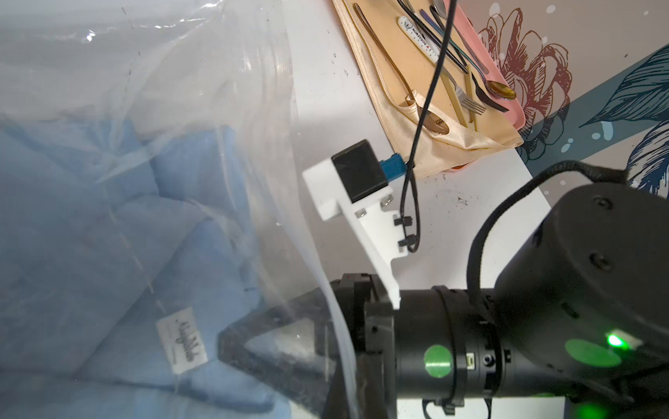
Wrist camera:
[INFO] point-to-point distance the surface at (484,70)–the surface at (600,144): 214 mm.
[INFO] point-to-point distance the surface at (118,23)–the surface at (667,74): 618 mm.
[INFO] point-to-point distance the surface at (459,92)–the surface at (619,251): 374 mm.
[INFO] depth diff the surface at (459,92) - the surface at (118,23): 162 mm.
[INFO] camera range to the surface at (343,394): 75 mm.
